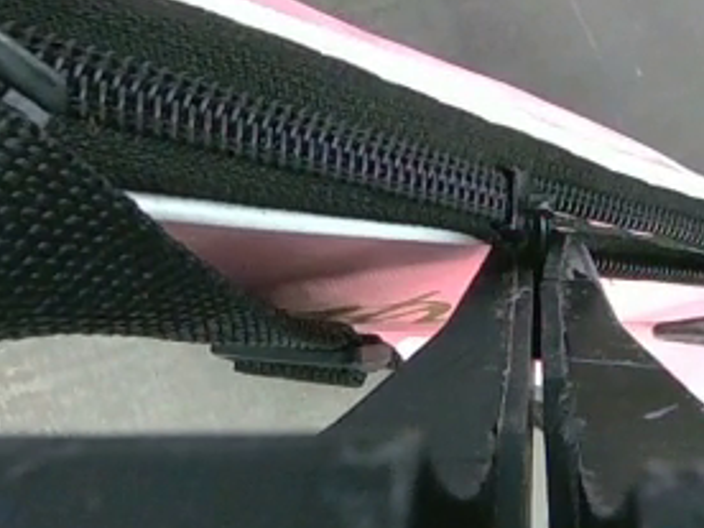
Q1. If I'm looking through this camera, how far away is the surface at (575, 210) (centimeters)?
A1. 14

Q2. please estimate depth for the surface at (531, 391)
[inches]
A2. 4

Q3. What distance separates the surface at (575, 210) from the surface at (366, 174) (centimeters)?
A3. 4

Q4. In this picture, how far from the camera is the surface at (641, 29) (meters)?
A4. 0.41

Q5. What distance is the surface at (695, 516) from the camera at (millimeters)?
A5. 32

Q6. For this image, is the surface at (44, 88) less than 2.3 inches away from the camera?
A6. Nope

